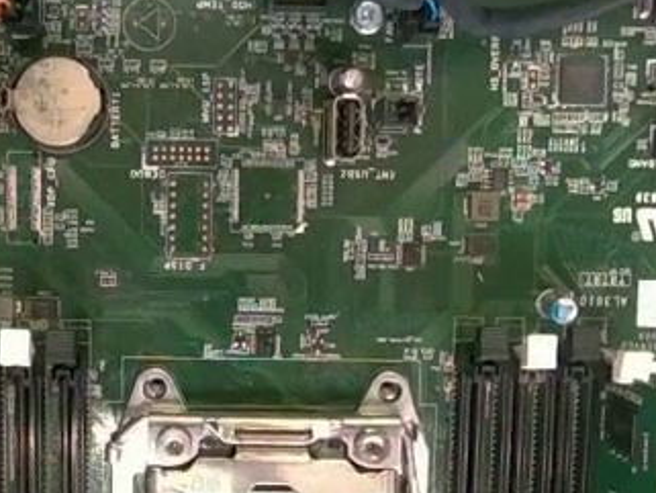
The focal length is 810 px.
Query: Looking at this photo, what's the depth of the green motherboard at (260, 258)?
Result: about 19.4 cm
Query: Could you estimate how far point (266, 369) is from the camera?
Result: about 19.5 cm
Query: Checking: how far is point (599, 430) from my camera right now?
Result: about 19.9 cm
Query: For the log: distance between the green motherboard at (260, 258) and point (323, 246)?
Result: about 1.5 cm
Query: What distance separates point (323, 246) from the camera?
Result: about 19.5 cm
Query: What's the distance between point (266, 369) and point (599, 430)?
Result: about 8.0 cm
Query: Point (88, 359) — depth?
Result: about 18.9 cm
